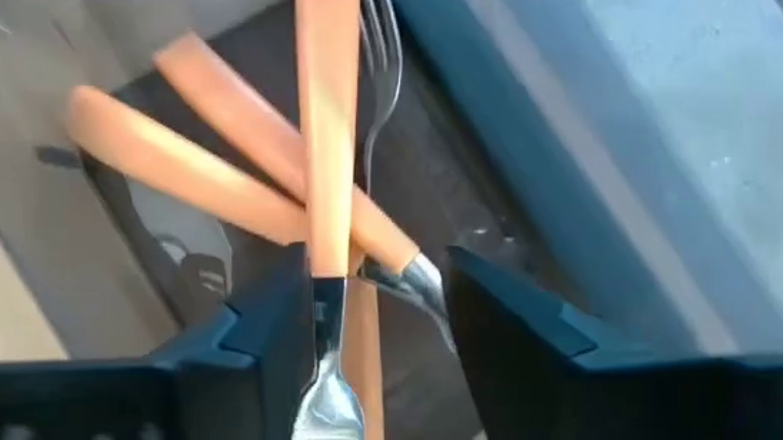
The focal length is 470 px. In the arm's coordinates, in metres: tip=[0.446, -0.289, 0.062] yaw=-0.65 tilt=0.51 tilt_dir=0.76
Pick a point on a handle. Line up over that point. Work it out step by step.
Handle: at (116, 133)
Spot straight below the gripper: (374, 261)
Gap right in the picture: about -0.076 m
Gap up in the picture: about 0.038 m
Picture right, in the arm's axes = (cos(yaw), sin(yaw)) = (cos(-0.65), sin(-0.65)) = (0.796, -0.605)
Picture up, in the arm's axes = (-sin(yaw), cos(yaw)) = (0.605, 0.796)
Move = gap right * picture right + gap up * picture up = -0.076 * (0.796, -0.605) + 0.038 * (0.605, 0.796) = (-0.038, 0.076) m
Target = tip + move = (0.446, -0.289) + (-0.038, 0.076) = (0.408, -0.213) m
Length of the move = sqrt((-0.038)^2 + 0.076^2) = 0.085 m
Lined up already (within 0.02 m)? 0.085 >= 0.02, so no
